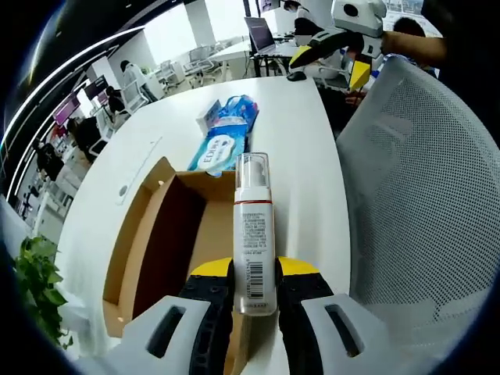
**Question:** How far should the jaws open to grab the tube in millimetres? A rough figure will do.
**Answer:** The tube: about 26 millimeters.

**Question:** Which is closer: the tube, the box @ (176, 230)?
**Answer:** The tube sits closer.

